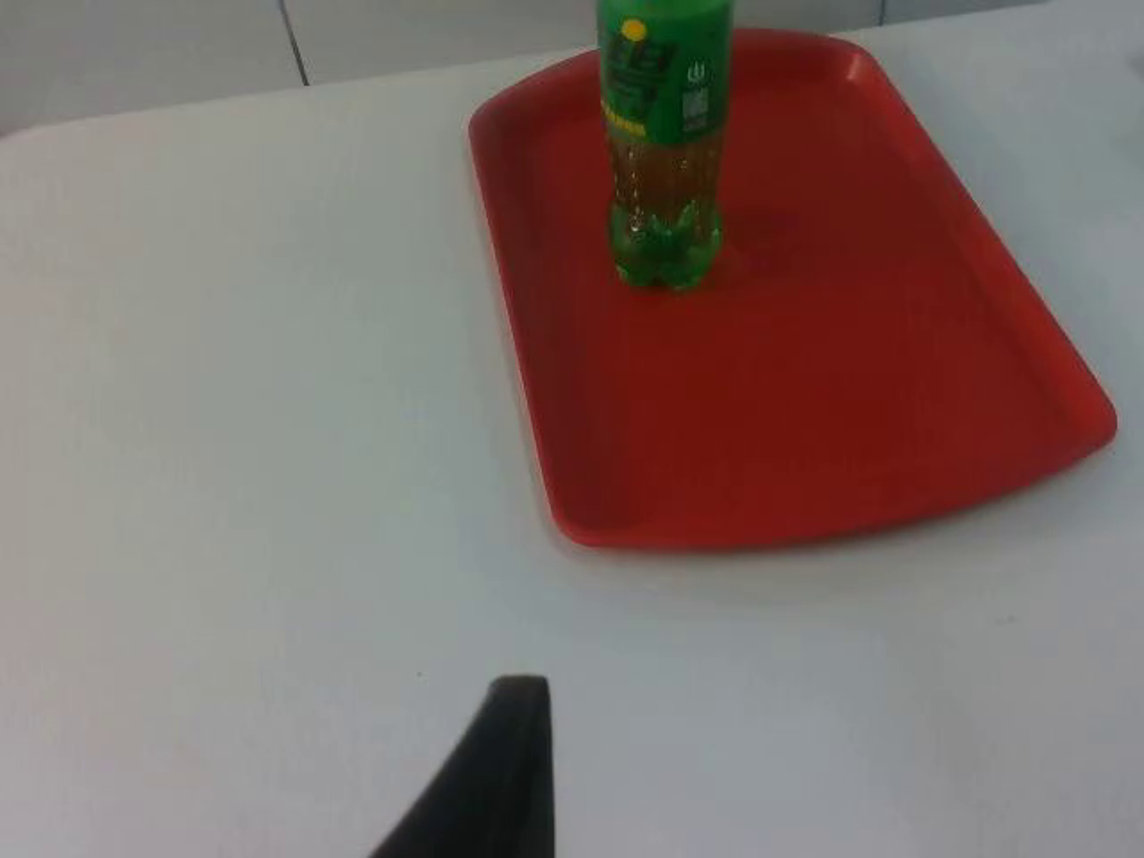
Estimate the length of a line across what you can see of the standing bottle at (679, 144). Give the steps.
Real size ~ 5.1 cm
Edge pixels: (612, 144), (721, 144)
Apparent size = 721 - 612 = 109 px
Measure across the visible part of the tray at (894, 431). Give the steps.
Real size ~ 25.7 cm
Edge pixels: (513, 338), (996, 235)
Apparent size = sqrt((996 - 513)**2 + (338 - 235)**2) = 494 px
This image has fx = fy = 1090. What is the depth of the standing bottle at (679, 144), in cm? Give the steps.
Distance = focal length * real size / apparent size = 1090 * 5.1 / 109 = 51.0 cm
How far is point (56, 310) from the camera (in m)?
0.597
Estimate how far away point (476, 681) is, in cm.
43.8
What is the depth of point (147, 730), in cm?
43.4
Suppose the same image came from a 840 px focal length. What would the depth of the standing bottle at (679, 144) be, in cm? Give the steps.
Distance = focal length * real size / apparent size = 840 * 5.1 / 109 = 39.3 cm
